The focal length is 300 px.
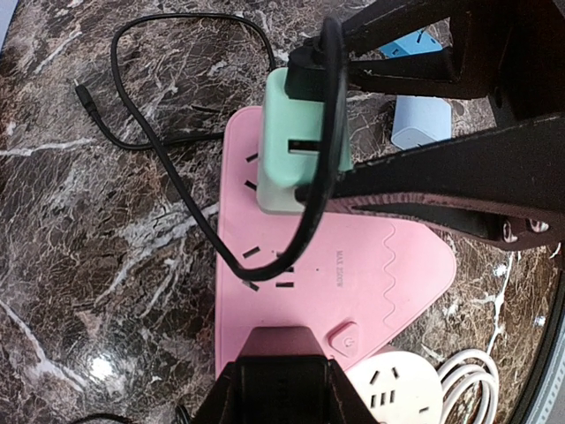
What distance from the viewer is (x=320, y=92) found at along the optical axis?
0.263 feet

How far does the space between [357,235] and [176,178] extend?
0.311ft

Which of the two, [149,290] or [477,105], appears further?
[477,105]

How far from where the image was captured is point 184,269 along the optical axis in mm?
148

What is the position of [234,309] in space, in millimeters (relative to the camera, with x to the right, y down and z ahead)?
(-17, 40, 123)

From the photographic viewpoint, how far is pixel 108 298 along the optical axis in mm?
134

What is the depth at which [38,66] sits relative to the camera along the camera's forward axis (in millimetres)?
140

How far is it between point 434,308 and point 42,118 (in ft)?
0.93

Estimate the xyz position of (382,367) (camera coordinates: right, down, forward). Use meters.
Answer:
(0.056, 0.080, 0.136)

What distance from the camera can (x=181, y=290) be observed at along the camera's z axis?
0.478 feet

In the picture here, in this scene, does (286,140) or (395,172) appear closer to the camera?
(395,172)

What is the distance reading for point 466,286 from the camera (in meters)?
0.20

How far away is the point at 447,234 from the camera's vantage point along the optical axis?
0.20m

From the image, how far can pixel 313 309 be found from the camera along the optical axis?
0.406 feet

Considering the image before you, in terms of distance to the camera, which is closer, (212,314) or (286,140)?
(286,140)

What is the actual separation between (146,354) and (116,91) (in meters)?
0.15

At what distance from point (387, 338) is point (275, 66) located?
6.78 inches

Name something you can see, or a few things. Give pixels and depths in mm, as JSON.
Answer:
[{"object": "pink socket strip", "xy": [353, 265], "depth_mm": 127}]
